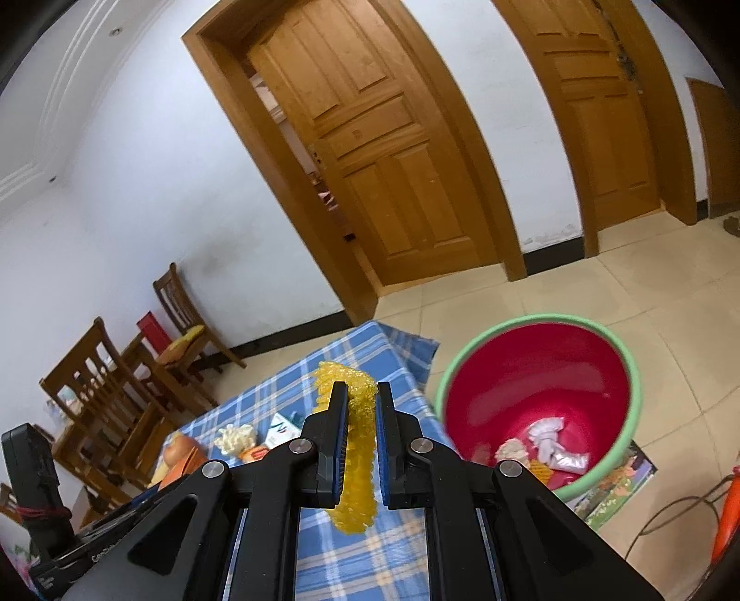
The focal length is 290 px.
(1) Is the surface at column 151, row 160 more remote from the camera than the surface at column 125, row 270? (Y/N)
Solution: N
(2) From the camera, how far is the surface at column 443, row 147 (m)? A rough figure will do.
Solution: ~1.2 metres
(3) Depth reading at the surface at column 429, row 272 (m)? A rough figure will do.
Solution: ~1.7 metres
